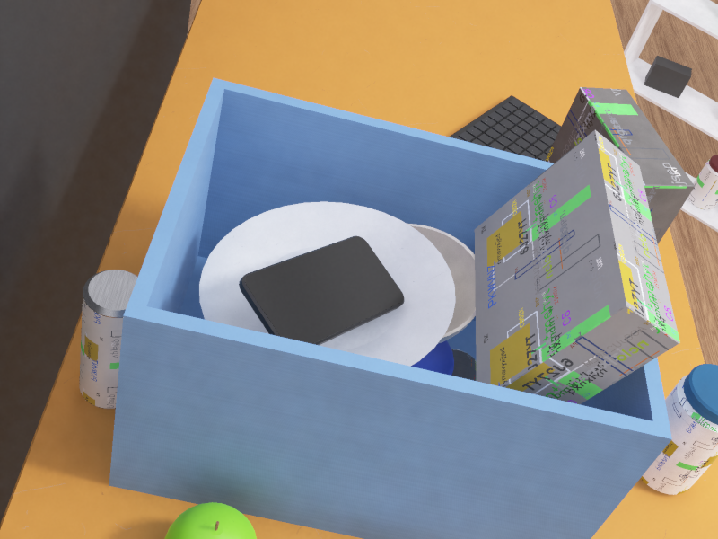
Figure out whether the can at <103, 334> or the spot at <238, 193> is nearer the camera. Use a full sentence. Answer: Measured from the camera, the closer of the spot at <238, 193> and the can at <103, 334> is the can at <103, 334>.
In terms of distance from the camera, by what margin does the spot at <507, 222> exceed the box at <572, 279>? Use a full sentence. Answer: Along the optical axis, the spot at <507, 222> lies beyond the box at <572, 279> by 0.127m.
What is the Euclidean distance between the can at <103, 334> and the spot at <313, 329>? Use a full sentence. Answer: Taking depth into account, the can at <103, 334> and the spot at <313, 329> are 0.180m apart.
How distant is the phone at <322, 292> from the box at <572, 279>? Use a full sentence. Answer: The box at <572, 279> and the phone at <322, 292> sit about 0.196m from each other.
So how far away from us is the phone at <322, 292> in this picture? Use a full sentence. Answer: The phone at <322, 292> lies at roughly 0.749m from the camera.
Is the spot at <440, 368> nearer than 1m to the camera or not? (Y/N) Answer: Y
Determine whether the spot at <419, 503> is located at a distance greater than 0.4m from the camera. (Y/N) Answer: Y
